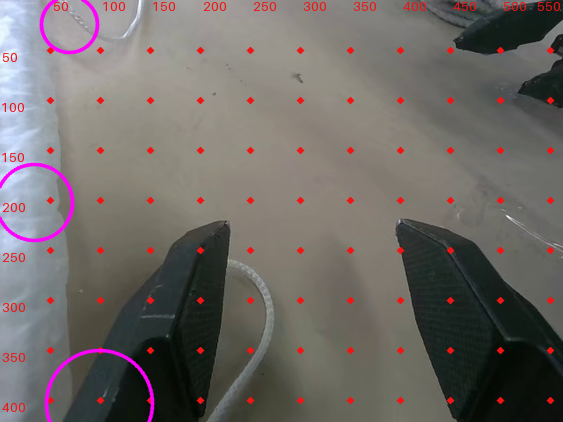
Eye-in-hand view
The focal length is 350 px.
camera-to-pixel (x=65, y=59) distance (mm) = 145
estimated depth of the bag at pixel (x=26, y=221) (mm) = 83
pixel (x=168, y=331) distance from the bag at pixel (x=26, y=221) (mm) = 53
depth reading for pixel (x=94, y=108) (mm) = 136
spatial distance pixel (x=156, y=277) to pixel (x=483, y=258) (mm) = 68
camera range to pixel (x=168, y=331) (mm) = 57
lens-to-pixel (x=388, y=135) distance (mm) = 182
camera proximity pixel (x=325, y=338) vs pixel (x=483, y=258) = pixel (x=483, y=258)
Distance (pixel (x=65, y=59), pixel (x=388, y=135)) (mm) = 153
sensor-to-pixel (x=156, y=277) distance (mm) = 70
